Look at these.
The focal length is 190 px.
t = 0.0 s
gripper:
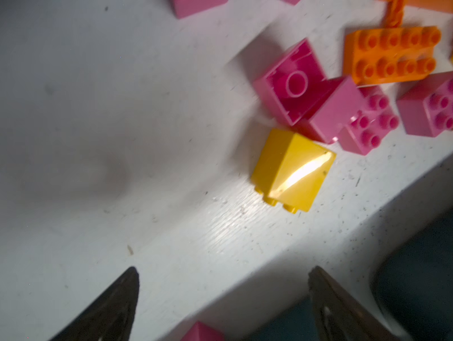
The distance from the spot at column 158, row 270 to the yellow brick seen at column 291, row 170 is 12 centimeters.
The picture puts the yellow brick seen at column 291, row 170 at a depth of 11 centimeters.
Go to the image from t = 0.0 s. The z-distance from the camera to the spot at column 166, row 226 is 14 centimeters.
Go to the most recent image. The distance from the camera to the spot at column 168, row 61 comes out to 11 centimeters.
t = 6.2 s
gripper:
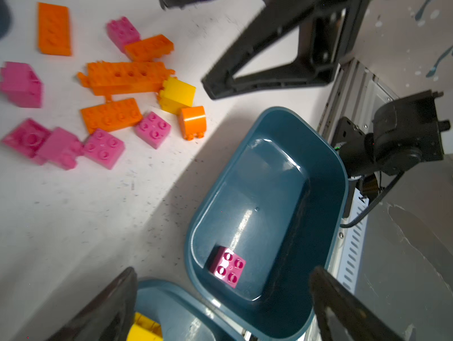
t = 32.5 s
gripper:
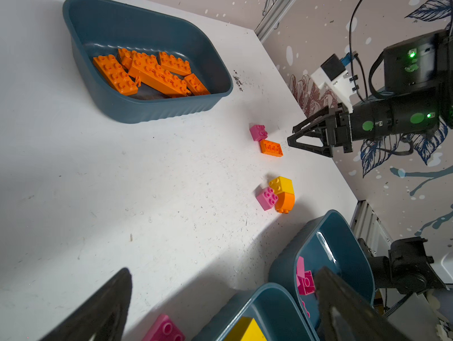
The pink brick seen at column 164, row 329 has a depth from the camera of 20 centimeters.
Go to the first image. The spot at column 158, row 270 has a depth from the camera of 15 centimeters.
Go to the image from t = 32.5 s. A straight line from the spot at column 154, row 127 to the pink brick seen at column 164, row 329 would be 25 centimeters long.
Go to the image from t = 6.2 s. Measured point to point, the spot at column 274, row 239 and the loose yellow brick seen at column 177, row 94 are 23 centimeters apart.
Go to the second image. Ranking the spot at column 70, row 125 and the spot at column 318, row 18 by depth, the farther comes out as the spot at column 70, row 125.
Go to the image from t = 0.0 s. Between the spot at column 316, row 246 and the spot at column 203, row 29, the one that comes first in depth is the spot at column 203, row 29.
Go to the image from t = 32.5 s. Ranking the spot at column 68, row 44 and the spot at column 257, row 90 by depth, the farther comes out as the spot at column 257, row 90.
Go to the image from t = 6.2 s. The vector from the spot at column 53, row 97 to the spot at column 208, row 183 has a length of 21 centimeters.
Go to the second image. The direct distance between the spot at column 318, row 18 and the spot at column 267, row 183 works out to 23 centimeters.
